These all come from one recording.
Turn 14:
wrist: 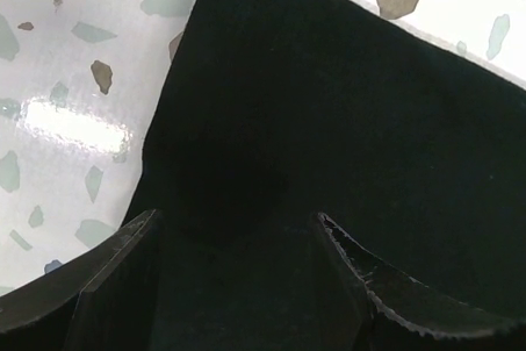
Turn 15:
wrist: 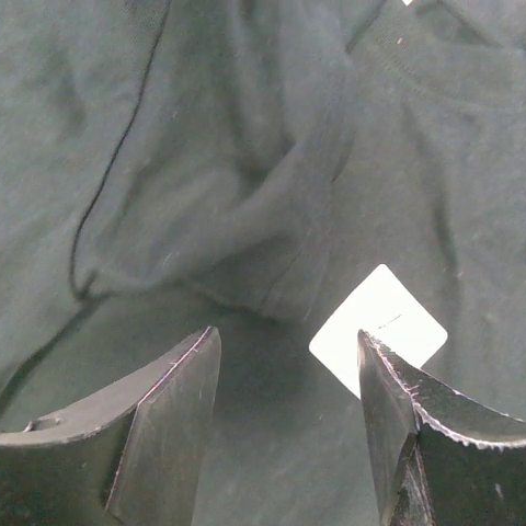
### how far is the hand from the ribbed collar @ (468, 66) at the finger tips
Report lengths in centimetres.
About 16.0 centimeters.

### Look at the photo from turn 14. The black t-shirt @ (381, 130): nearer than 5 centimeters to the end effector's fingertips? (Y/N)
N.

